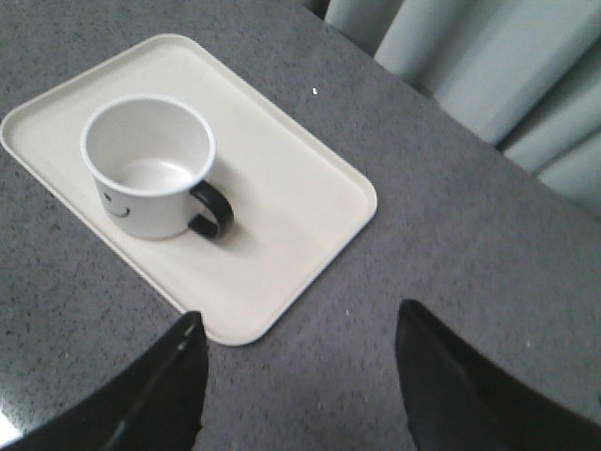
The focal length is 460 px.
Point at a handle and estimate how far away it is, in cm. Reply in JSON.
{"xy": [211, 229], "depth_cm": 39.1}
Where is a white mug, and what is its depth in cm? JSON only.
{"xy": [146, 145], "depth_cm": 41.2}
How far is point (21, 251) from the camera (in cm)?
37.3
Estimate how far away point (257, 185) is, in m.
0.448
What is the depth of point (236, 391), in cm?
35.6
